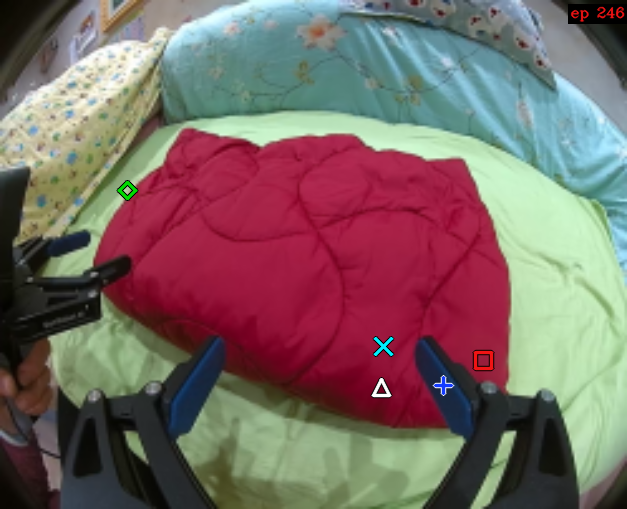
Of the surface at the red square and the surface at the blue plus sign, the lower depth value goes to the surface at the blue plus sign.
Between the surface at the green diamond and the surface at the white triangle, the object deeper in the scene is the surface at the green diamond.
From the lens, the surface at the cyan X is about 14.8 centimeters away.
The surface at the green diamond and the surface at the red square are 71.5 centimeters apart.
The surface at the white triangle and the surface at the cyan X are 2.7 centimeters apart.
